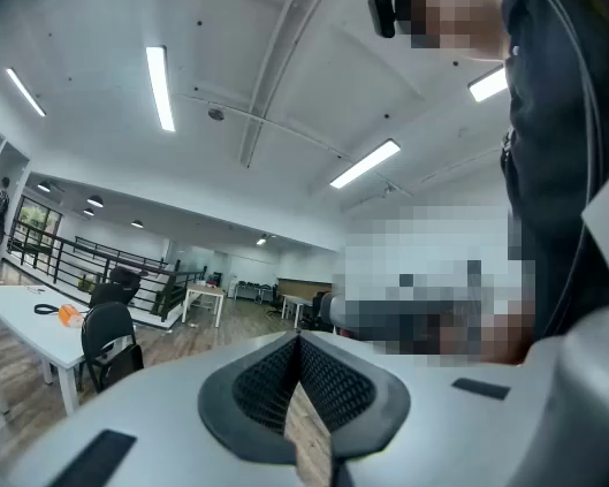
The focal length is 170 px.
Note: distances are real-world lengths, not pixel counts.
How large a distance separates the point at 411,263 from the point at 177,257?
263.26 inches

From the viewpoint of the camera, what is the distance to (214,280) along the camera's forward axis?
18.338 ft

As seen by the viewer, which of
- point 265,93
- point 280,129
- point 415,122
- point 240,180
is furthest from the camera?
point 240,180

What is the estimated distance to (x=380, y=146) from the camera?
1.743 m

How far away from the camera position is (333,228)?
410.4 centimetres

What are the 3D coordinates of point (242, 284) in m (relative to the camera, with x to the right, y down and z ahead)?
(-2.277, 1.525, 5.995)

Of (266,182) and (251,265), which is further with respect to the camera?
(251,265)

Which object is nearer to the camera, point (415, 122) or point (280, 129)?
point (415, 122)

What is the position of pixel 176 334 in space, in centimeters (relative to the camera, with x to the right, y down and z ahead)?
(-211.0, 151.4, 224.4)

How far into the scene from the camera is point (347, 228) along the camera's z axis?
4.287 meters

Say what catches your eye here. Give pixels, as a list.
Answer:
- long white table [28, 309]
- chair [111, 344]

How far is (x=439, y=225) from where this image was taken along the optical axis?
2352 millimetres

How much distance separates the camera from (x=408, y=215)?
290.6 centimetres

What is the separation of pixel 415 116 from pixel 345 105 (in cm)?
87.3

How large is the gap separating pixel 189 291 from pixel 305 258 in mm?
3991

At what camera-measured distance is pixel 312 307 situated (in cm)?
435.7

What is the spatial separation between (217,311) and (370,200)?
478.9 centimetres

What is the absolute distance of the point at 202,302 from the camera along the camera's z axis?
4.863 meters
